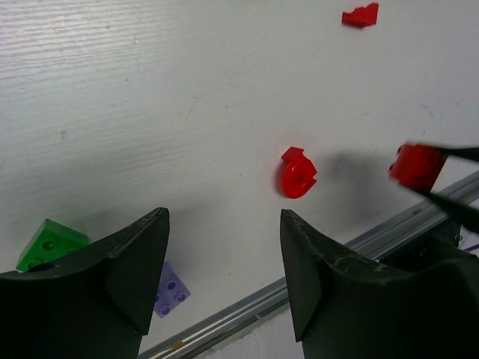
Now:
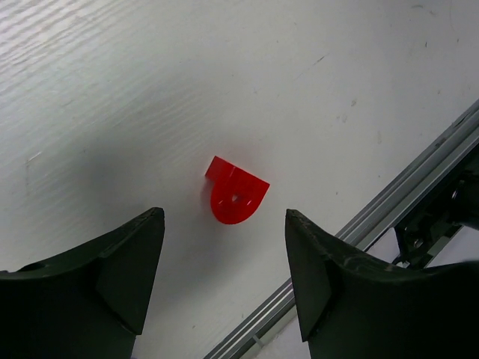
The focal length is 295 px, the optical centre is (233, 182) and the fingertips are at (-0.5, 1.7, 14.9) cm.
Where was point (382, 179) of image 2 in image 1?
[379, 217]
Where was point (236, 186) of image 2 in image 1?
[301, 170]
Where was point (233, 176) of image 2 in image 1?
[301, 162]
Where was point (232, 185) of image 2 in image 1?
[299, 168]
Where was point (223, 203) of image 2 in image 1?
[290, 180]
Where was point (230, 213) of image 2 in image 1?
[292, 189]
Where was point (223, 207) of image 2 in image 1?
[289, 183]
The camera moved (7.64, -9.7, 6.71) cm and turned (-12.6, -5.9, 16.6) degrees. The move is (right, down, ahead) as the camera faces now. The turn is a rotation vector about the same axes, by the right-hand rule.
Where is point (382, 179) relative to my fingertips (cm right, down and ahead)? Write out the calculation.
Match in image 1: (379, 217)
Lens distortion: small
With the camera's turn undone = (379, 217) rotated by (12.6, 5.9, -16.6) degrees = (416, 102)
Disparity in y = 102 - 179 = -77 px
Pixels from centre = 102 - 182 = -80 px
Depth = (focal length * move down - pixels from centre * move ahead) / disparity = (295 * (-9.7) - (-80) * 6.71) / (-77) = (-2861.5 - (-536.8)) / (-77) = -2324.7 / (-77) = 30.2 cm
Right of the camera = (x - centre x) * depth / focal length = (382 - 233) * 30.2 / 295 = 15.3 cm
Down from the camera = (y - centre y) * depth / focal length = (179 - 182) * 30.2 / 295 = -0.3 cm
From the fingertips = (right, down, depth) - fingertips = (15.3, -0.3, 30.2) - (-0.5, 1.7, 14.9) = (15.8, -2.0, 15.3) cm
If I closed now, would that point be between the fingertips? no
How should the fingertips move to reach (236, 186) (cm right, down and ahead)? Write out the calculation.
Match in image 1: (301, 170)
Lens distortion: small
With the camera's turn undone = (301, 170) rotated by (12.6, 5.9, -16.6) degrees = (321, 78)
Disparity in y = 78 - 186 = -108 px
Pixels from centre = 78 - 182 = -104 px
Depth = (focal length * move down - pixels from centre * move ahead) / disparity = (295 * (-9.7) - (-104) * 6.71) / (-108) = (-2861.5 - (-697.84)) / (-108) = -2163.66 / (-108) = 20.0 cm
Right of the camera = (x - centre x) * depth / focal length = (236 - 233) * 20.0 / 295 = 0.2 cm
Down from the camera = (y - centre y) * depth / focal length = (186 - 182) * 20.0 / 295 = 0.3 cm
From the fingertips = (right, down, depth) - fingertips = (0.2, 0.3, 20.0) - (-0.5, 1.7, 14.9) = (0.7, -1.4, 5.1) cm
If I closed now, would that point be between the fingertips? no
